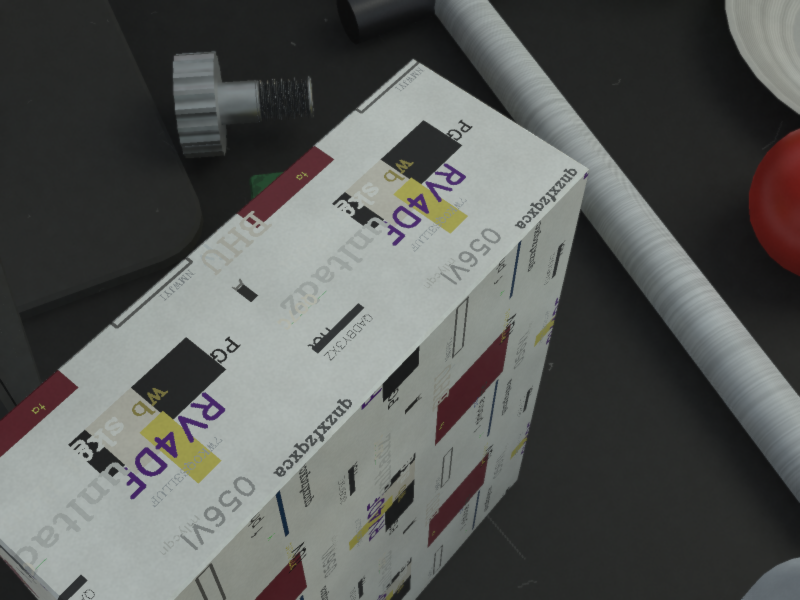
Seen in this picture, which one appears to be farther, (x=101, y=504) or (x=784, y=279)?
(x=784, y=279)

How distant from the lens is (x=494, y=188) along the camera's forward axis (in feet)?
0.936

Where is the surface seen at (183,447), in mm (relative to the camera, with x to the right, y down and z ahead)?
(-47, 32, 248)

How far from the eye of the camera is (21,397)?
11.43 inches

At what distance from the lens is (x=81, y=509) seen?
0.240 m

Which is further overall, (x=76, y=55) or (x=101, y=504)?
(x=76, y=55)

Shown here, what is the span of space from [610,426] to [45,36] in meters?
0.339

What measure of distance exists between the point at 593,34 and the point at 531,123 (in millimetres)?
88

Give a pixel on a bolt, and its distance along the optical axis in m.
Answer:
(226, 103), 0.524 m

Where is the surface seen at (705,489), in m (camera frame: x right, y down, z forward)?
(0.123, 0.076, 0.459)

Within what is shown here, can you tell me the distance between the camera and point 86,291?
1.641 ft

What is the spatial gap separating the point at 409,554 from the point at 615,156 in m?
0.248

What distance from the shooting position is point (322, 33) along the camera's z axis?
0.590 metres

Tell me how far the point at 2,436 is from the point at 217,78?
311 mm

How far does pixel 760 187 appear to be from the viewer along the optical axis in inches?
19.20

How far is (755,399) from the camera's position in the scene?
0.454 metres

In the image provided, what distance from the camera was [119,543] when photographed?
0.236 m

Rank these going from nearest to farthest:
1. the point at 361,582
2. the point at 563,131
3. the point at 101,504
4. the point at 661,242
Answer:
the point at 101,504 < the point at 361,582 < the point at 661,242 < the point at 563,131
